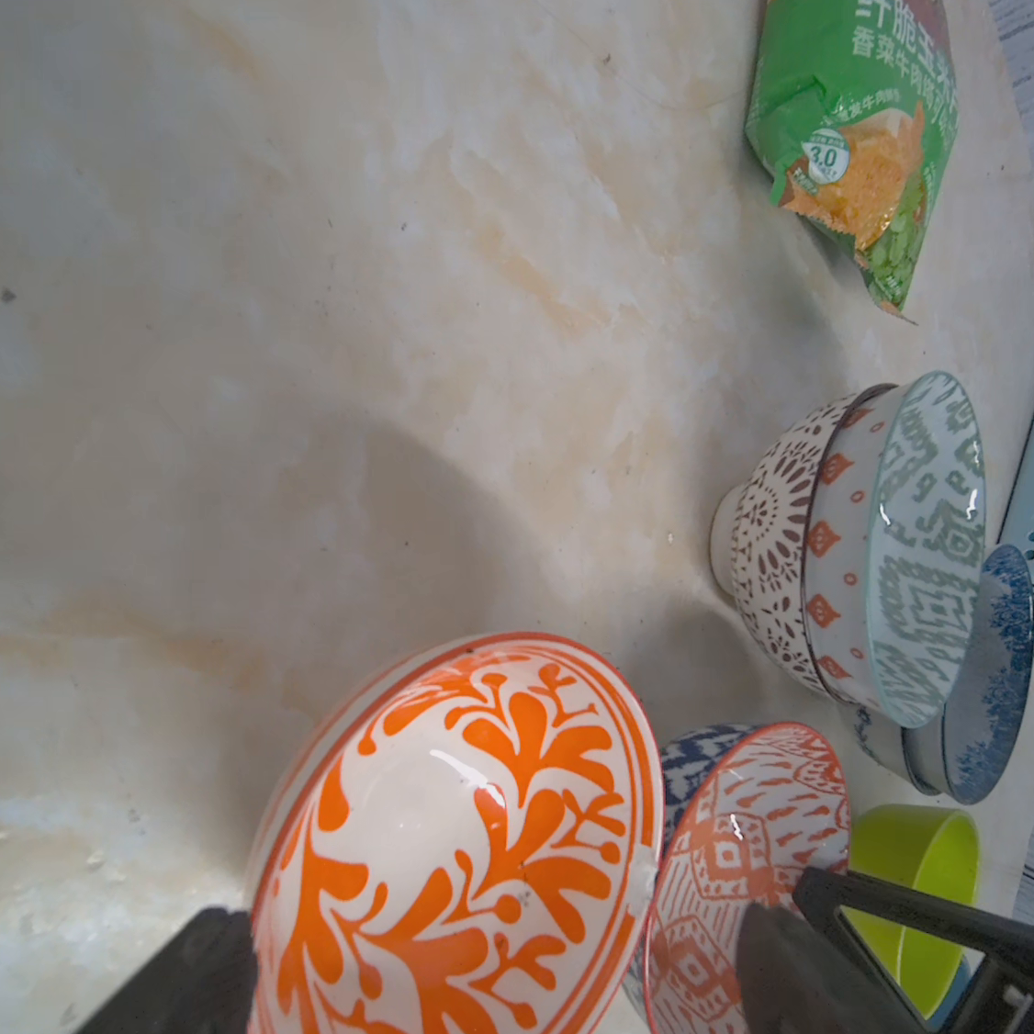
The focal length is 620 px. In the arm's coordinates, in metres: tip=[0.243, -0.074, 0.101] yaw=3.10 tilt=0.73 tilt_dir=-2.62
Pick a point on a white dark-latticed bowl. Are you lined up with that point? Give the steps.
White dark-latticed bowl: pixel (769, 554)
Going straight down, the gripper lands at: (272, 737)
Offset right in the image ≈ 0.158 m
Offset up in the image ≈ 0.041 m
Image right, in the arm's axes = (cos(yaw), sin(yaw)) = (cos(3.10), sin(3.10)) = (-0.999, 0.042)
Image up, in the arm's axes = (-sin(yaw), cos(yaw)) = (-0.042, -0.999)
Move = offset right × image right + offset up × image up = 0.158 × (-0.999, 0.042) + 0.041 × (-0.042, -0.999) = (-0.160, -0.034) m
New position = tip + move = (0.243, -0.074) + (-0.160, -0.034) = (0.083, -0.108) m
Length of the move = √((-0.160)² + (-0.034)²) = 0.164 m
Lined up (within 0.02 m)? 0.164 ≥ 0.02, so no
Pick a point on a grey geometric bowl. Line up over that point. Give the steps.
Grey geometric bowl: pixel (927, 544)
Going straight down, the gripper lands at: (272, 737)
Offset right in the image ≈ 0.260 m
Offset up in the image ≈ 0.040 m
Image right, in the arm's axes = (cos(yaw), sin(yaw)) = (cos(3.10), sin(3.10)) = (-0.999, 0.042)
Image up, in the arm's axes = (-sin(yaw), cos(yaw)) = (-0.042, -0.999)
Move = offset right × image right + offset up × image up = 0.260 × (-0.999, 0.042) + 0.040 × (-0.042, -0.999) = (-0.261, -0.029) m
New position = tip + move = (0.243, -0.074) + (-0.261, -0.029) = (-0.018, -0.103) m
Length of the move = √((-0.261)² + (-0.029)²) = 0.263 m
Lined up to begin with (within 0.02 m)? 0.263 ≥ 0.02, so no
